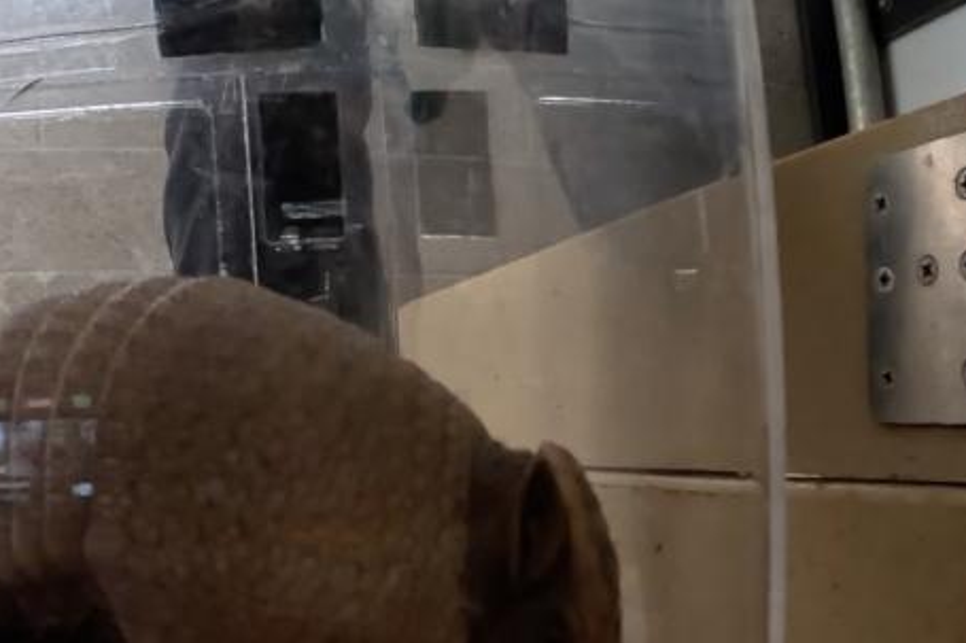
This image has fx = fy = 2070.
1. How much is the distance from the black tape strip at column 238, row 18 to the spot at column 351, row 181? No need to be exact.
Approx. 9 cm.
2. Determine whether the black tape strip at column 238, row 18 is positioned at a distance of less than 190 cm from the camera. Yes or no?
Yes.
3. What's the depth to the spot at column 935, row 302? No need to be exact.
Approx. 82 cm.
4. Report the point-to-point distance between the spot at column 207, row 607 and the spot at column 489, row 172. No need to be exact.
Approx. 30 cm.
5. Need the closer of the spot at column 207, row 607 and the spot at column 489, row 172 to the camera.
The spot at column 207, row 607.
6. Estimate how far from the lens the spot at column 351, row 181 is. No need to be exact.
Approx. 90 cm.
